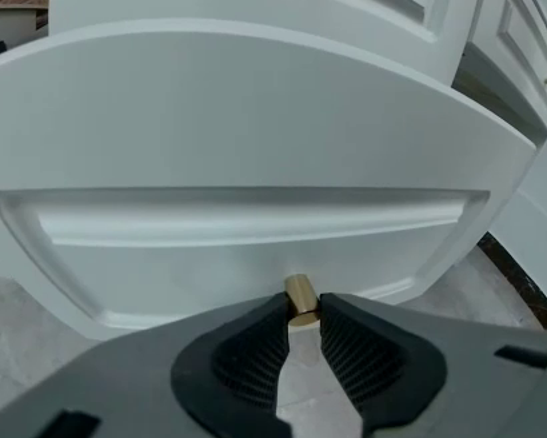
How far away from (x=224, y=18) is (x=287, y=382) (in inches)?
22.60

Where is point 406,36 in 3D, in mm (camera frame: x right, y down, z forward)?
(114, -162, 113)

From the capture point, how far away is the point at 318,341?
452 mm

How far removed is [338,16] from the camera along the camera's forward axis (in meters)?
0.105

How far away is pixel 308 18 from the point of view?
0.106 m

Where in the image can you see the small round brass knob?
(299, 294)

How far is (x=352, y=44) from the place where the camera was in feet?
0.397

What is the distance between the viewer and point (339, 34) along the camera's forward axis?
0.115m

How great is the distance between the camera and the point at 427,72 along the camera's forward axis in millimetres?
136

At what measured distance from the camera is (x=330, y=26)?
11.0 centimetres

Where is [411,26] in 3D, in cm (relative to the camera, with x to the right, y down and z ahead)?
(11.9, -17.2, 10.7)

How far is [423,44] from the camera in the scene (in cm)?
11.7

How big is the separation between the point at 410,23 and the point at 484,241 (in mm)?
1146

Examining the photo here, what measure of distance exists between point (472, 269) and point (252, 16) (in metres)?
1.095
